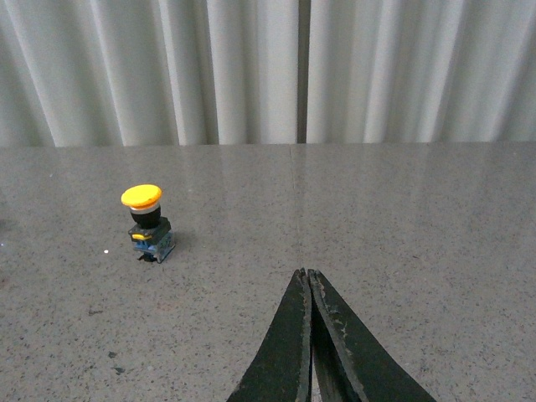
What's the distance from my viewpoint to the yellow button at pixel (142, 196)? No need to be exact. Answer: 32 cm
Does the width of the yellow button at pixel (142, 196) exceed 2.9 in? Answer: no
